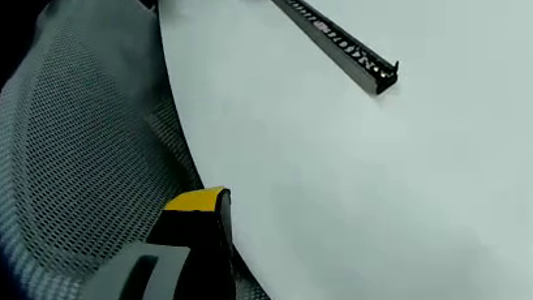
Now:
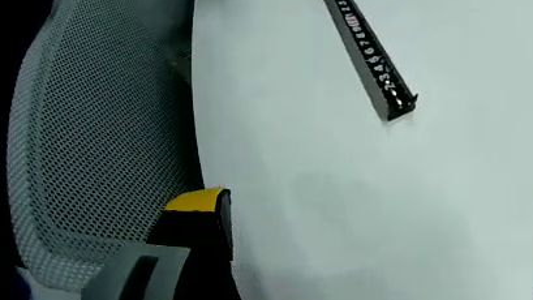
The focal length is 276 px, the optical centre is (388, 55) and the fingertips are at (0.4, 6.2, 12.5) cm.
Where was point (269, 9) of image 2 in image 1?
[239, 33]
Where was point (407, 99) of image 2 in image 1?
[389, 71]
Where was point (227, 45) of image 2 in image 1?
[204, 69]
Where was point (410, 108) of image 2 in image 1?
[394, 78]
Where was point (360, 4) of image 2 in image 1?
[323, 12]
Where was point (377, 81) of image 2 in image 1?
[358, 64]
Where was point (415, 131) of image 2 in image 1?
[401, 97]
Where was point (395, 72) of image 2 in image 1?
[372, 53]
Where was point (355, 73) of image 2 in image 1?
[333, 64]
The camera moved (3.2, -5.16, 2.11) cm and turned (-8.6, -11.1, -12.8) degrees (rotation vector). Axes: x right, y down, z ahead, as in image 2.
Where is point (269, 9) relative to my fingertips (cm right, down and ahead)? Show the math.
Same point in image 1: (239, 33)
Lens distortion: too large to triangulate
Depth by eye ≈ 28.7 cm
Right of the camera ≈ -13.4 cm
Down from the camera ≈ -5.2 cm
From the fingertips = (right, down, depth) − fingertips = (-13.4, -5.2, 28.7) − (0.4, 6.2, 12.5) = (-13.8, -11.4, 16.2) cm
Is that point where the fingertips would close? no
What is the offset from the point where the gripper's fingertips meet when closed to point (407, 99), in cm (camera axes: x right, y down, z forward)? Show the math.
Same point in image 1: (389, 71)
Lens distortion: small
Without the rotation = (389, 71) rotated by (8.6, 11.1, 12.8) degrees = (444, 36)
Disparity in y = 36 − 99 = -63 px
Pixels from centre = 36 − 55 = -19 px
Depth = (focal length × move down − pixels from centre × move ahead) / disparity = (276 × (-5.16) − (-19) × 2.11) / (-63) = (-1424.16 − (-40.09)) / (-63) = -1384.07 / (-63) = 22.0 cm
Right of the camera = (x − centre x) × depth / focal length = (407 − 388) × 22.0 / 276 = 1.5 cm
Down from the camera = (y − centre y) × depth / focal length = (99 − 55) × 22.0 / 276 = 3.5 cm
From the fingertips = (right, down, depth) − fingertips = (1.5, 3.5, 22.0) − (0.4, 6.2, 12.5) = (1.1, -2.7, 9.5) cm
Is that point where the fingertips would close? no
